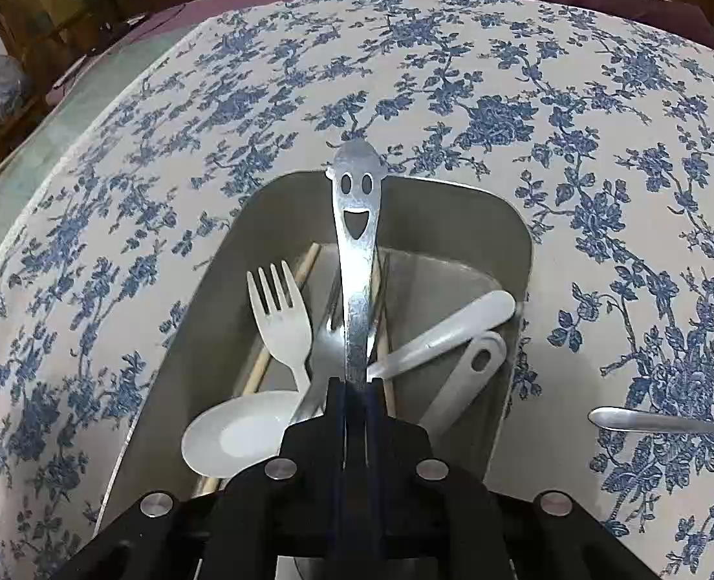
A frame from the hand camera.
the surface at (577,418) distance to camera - 5.8 in
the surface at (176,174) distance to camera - 11.5 in
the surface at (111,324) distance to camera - 8.9 in
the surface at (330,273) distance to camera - 8.1 in
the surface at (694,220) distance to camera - 7.0 in
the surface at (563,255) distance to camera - 7.4 in
